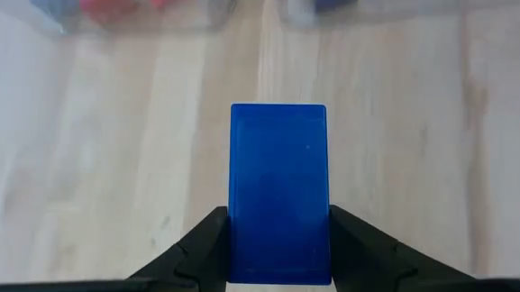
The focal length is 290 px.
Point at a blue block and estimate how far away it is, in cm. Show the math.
Position in the image: (278, 195)
Edge pixels: (277, 104), (280, 284)
Size in the image = √((280 − 277)² + (284 − 104)²) = 180 px
Physical size ≈ 6.3 cm
Distance from the camera = focal length × physical size ÷ size in the image = 290 × 6.3 ÷ 180 = 10.2 cm
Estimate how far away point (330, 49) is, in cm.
21.5
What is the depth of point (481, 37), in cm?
18.9
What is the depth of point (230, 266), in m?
0.093
